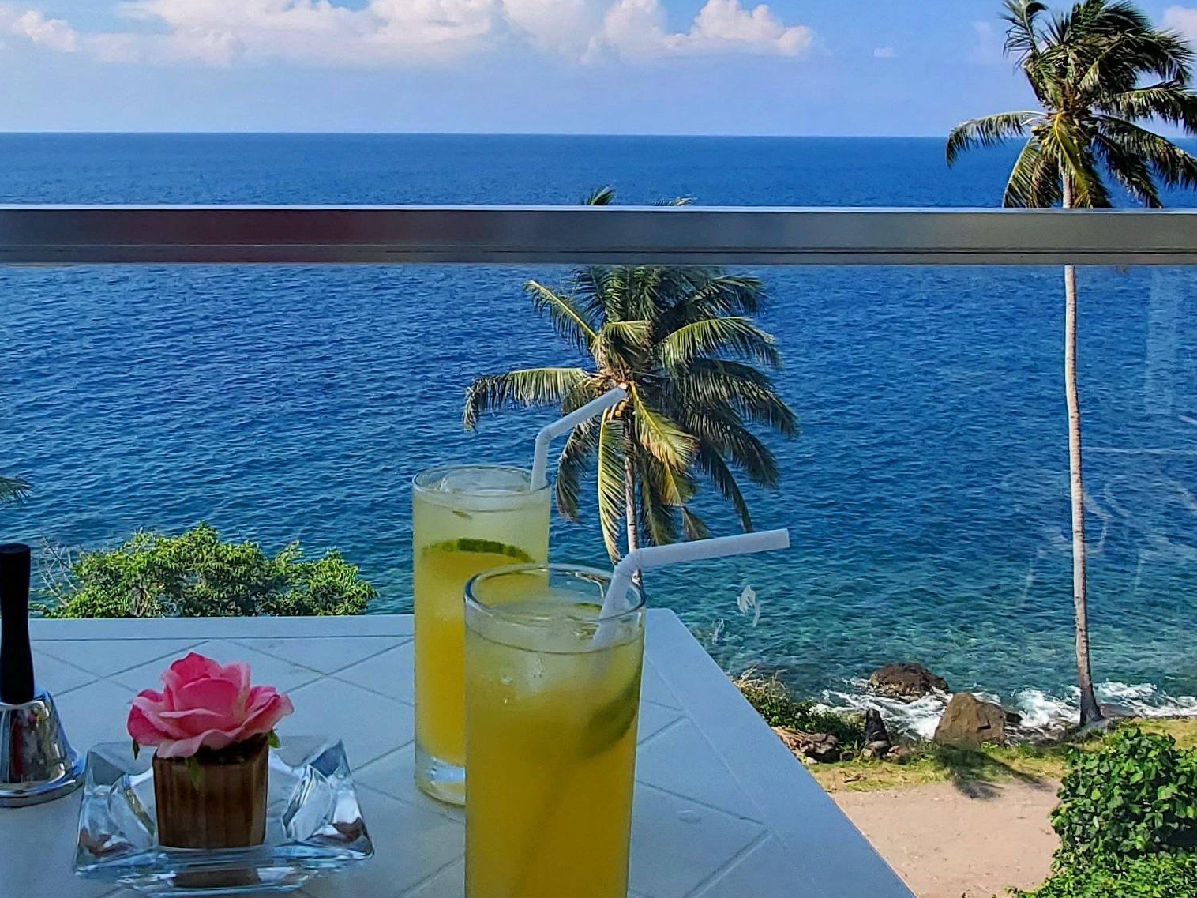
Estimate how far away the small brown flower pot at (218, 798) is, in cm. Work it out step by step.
Edge pixels: (154, 791), (267, 791)
Physical size ≈ 6.4 cm
Size in pixels = 267 - 154 = 113 px
Focal length ≈ 1370 px
Distance from the camera = focal length · physical size / size in pixels = 1370 · 6.4 / 113 = 77.6 cm
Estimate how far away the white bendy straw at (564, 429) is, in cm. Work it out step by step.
Edge pixels: (624, 386), (532, 485)
Physical size ≈ 9.3 cm
Size in pixels = √((624 - 532)² + (485 - 386)²) = 135 px
Distance from the camera = focal length · physical size / size in pixels = 1370 · 9.3 / 135 = 94.4 cm
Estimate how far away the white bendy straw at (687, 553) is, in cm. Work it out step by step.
Edge pixels: (599, 608), (788, 530)
Physical size ≈ 9.9 cm
Size in pixels = √((788 - 599)² + (608 - 530)²) = 204 px
Distance from the camera = focal length · physical size / size in pixels = 1370 · 9.9 / 204 = 66.5 cm
